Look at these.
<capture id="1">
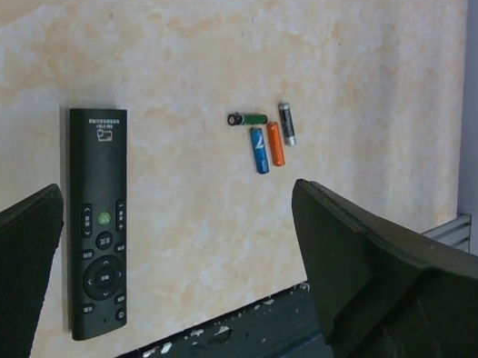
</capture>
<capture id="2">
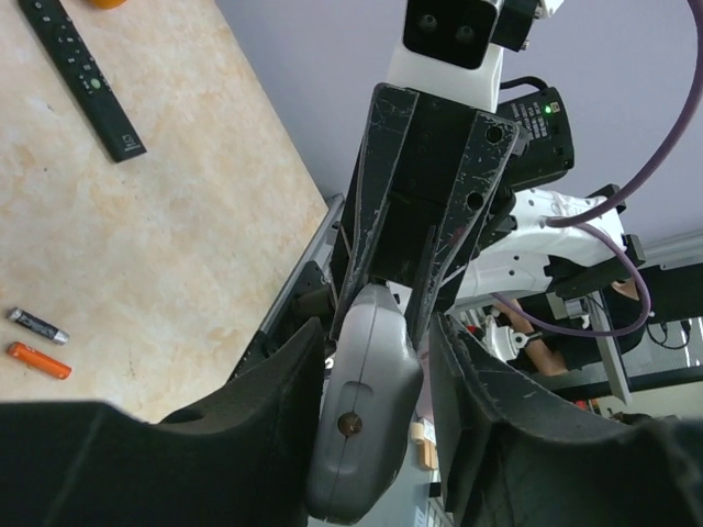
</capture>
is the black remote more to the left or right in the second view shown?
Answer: left
